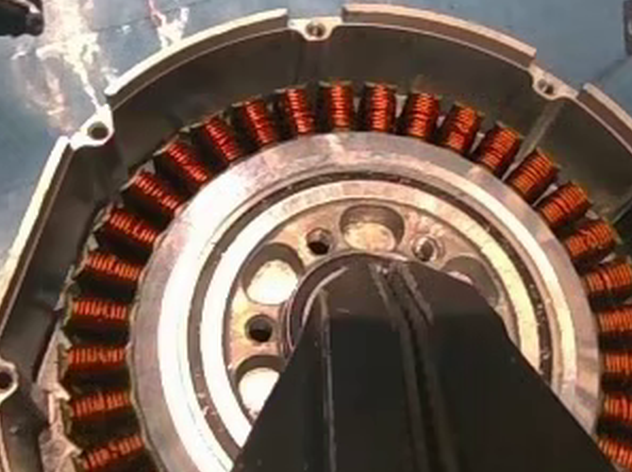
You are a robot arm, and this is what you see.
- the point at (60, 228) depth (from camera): 0.11m
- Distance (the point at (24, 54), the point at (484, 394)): 0.11m
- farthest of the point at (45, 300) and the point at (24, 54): the point at (24, 54)
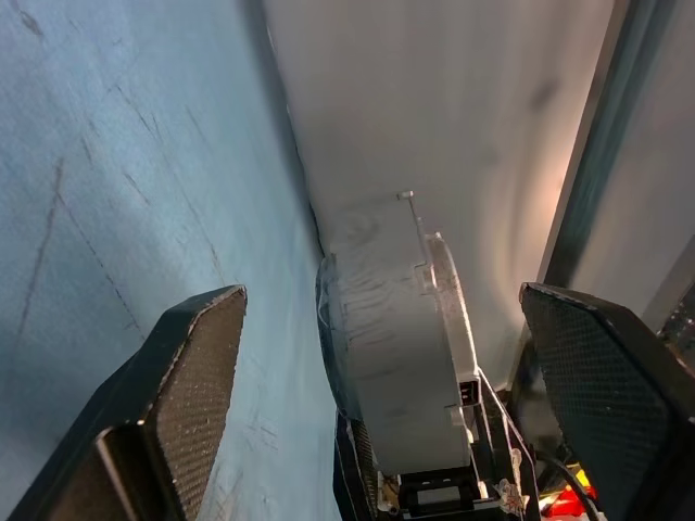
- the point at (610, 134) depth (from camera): 0.61m
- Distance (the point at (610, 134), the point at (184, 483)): 0.72m
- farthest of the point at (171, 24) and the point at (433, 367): the point at (171, 24)
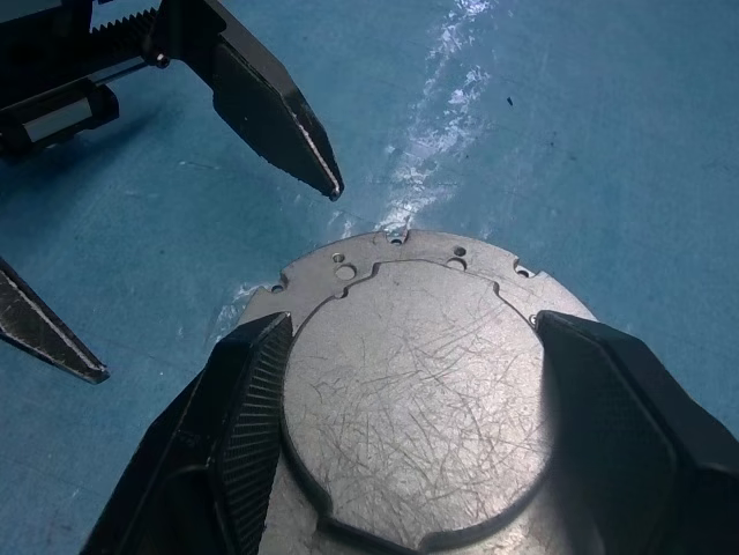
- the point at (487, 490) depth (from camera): 0.08m
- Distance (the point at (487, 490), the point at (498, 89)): 0.18m
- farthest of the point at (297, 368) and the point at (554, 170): the point at (554, 170)
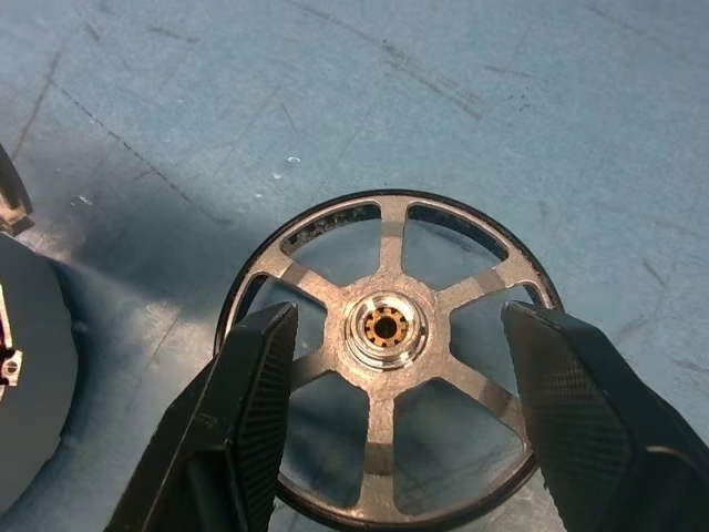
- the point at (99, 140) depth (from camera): 0.16m
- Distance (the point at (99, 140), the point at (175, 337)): 0.08m
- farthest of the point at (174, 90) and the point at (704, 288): the point at (174, 90)
